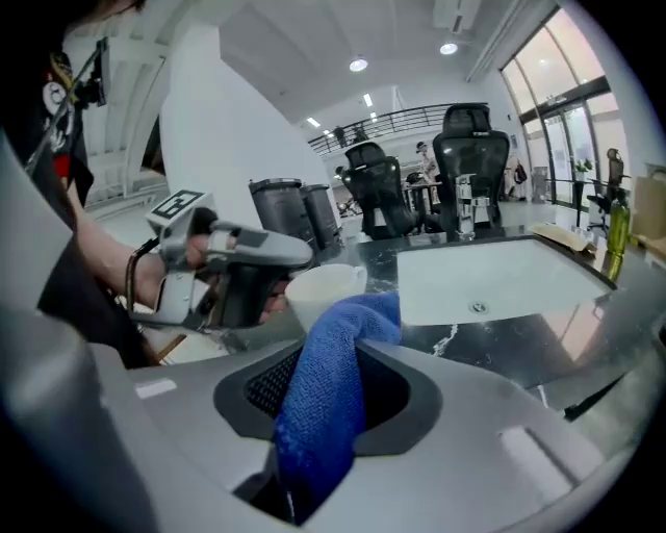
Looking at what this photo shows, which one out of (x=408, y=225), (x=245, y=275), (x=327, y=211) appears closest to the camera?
(x=245, y=275)

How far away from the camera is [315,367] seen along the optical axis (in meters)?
0.08

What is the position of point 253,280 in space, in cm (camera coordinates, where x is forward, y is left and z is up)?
(15.3, 8.2, -1.7)

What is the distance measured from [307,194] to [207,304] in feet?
5.84

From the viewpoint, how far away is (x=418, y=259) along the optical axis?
0.34m

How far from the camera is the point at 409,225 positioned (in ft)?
3.98

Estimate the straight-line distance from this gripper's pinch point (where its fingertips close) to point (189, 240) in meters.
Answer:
0.15

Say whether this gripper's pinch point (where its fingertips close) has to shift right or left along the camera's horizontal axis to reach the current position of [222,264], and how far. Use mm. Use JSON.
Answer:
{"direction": "left", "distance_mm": 100}

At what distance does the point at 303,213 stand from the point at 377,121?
5420 millimetres

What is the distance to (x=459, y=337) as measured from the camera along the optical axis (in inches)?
5.07

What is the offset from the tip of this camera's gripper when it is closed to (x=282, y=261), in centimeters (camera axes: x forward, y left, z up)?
(4.1, 4.1, 5.5)

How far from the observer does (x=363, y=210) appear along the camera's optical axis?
135.5cm

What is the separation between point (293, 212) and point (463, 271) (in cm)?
121.2

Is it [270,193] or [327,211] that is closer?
[270,193]

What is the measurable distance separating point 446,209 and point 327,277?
101.2 cm

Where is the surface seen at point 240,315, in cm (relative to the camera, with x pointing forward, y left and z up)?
(14.5, 9.4, -5.4)

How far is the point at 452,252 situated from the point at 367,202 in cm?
106.0

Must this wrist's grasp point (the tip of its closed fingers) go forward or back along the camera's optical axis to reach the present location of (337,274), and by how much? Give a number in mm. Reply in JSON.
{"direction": "forward", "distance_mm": 72}

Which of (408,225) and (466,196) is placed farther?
(408,225)

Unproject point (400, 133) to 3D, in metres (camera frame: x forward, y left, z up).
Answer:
(3.989, -2.203, 4.221)

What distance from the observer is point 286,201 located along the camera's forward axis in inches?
45.83

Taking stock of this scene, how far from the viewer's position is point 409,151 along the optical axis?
414.2 centimetres

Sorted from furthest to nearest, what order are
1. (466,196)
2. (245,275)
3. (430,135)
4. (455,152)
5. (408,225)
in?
(430,135) > (408,225) > (455,152) > (466,196) > (245,275)

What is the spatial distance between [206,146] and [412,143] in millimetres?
5782

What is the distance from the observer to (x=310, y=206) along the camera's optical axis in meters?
1.72

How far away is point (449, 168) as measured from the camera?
0.65 meters

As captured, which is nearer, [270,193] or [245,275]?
[245,275]
